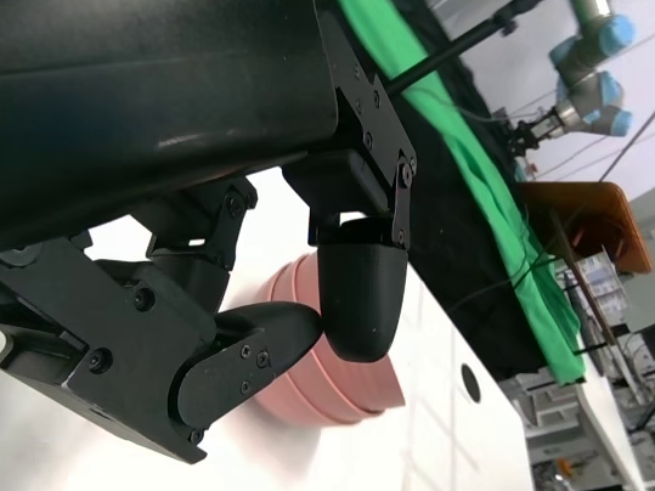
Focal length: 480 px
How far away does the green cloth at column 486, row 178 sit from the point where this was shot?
It's roughly 0.910 metres from the lens.

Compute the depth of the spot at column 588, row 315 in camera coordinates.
The depth is 1.329 metres.

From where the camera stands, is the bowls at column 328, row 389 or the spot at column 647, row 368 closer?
Looks like the bowls at column 328, row 389.

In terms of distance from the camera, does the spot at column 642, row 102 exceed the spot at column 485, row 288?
Yes

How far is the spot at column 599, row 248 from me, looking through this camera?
It's roughly 1.059 metres from the lens.

